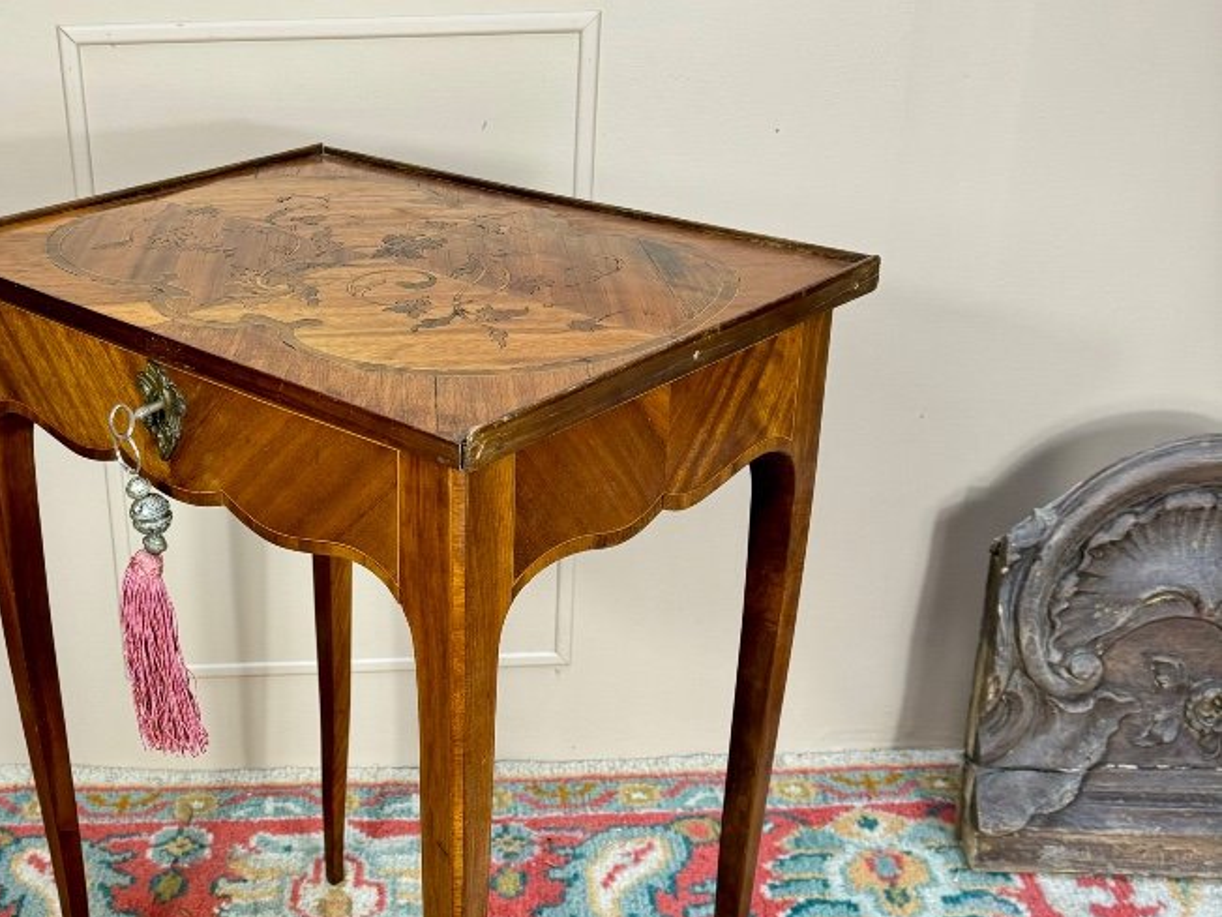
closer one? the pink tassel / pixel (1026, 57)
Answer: pink tassel
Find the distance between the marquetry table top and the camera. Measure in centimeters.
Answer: 136
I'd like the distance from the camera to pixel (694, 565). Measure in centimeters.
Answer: 207
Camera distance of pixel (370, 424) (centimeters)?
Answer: 116
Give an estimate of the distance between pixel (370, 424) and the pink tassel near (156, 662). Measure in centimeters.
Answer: 32
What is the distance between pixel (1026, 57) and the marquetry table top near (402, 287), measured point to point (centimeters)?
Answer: 82
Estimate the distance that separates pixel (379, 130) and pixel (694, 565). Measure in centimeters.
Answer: 57
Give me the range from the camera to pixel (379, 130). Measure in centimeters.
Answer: 186
